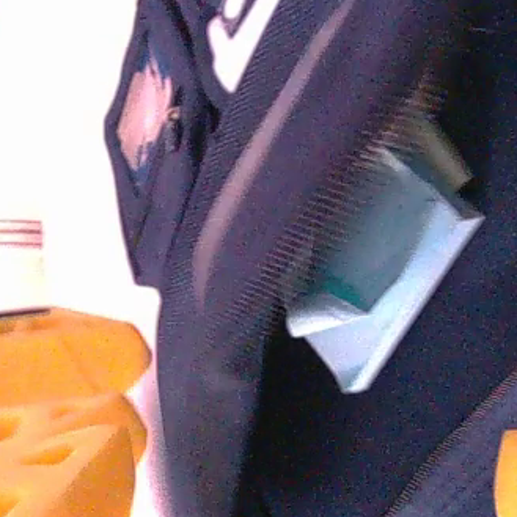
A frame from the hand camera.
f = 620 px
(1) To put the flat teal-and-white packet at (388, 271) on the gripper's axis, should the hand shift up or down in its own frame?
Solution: down
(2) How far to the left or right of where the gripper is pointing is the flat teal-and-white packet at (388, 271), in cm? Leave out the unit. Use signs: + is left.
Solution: -2.3
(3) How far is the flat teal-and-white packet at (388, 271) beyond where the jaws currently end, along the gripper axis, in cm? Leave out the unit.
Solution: 9.8
